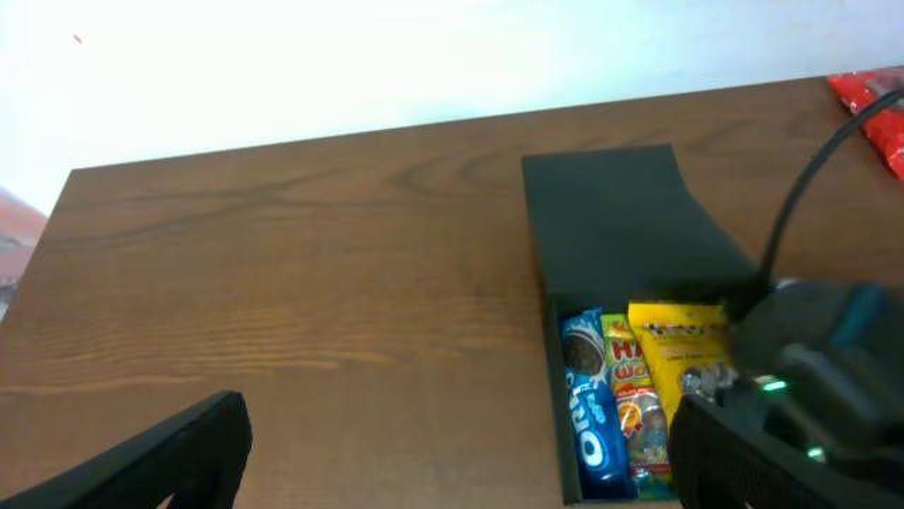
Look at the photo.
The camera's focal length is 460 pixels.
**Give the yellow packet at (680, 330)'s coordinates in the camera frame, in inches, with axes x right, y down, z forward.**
(8.6, 2.9, 17.5)

